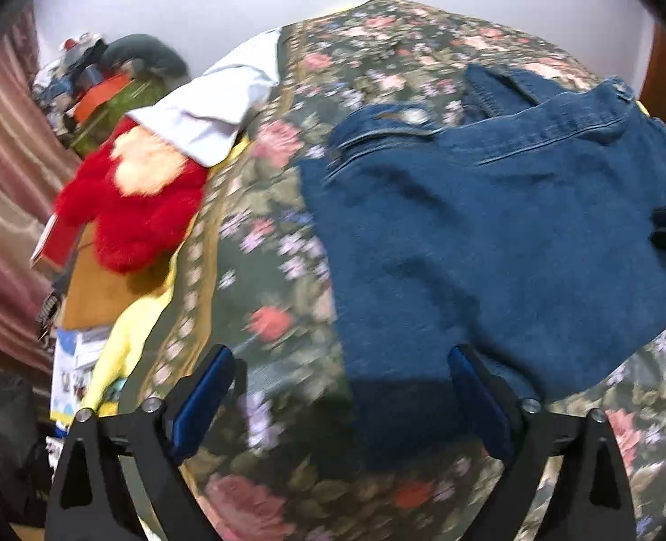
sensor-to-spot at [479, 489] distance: 10.6 cm.
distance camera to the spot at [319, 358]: 13.4 cm.
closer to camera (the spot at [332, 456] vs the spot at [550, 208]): The spot at [332, 456].
